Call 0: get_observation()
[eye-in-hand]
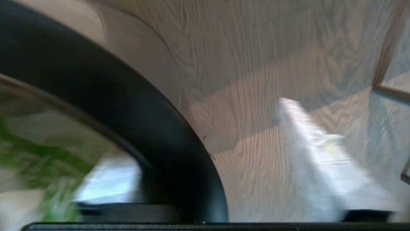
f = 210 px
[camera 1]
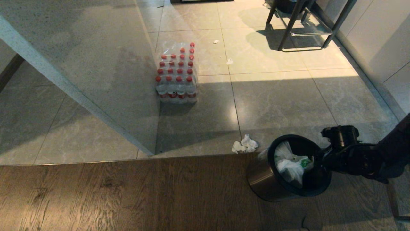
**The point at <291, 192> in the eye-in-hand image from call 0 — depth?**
61.6 centimeters.

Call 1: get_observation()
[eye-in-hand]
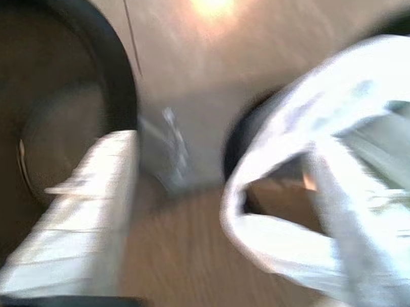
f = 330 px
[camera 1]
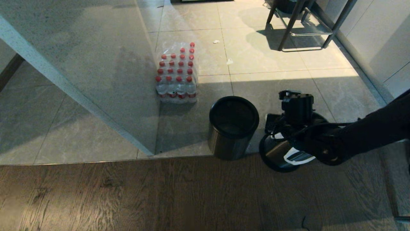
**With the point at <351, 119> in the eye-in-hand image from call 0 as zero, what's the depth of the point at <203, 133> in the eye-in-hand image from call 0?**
-11.7 centimeters.

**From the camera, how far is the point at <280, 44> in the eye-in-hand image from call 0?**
43.2 centimeters.

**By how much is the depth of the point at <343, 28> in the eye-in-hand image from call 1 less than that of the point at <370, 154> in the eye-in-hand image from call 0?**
9.1 centimeters.

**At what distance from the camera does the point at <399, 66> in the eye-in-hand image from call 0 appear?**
54.5 centimeters.

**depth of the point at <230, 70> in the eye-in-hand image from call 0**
42.4 centimeters.

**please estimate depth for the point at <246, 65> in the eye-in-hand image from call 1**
54.0 centimeters.

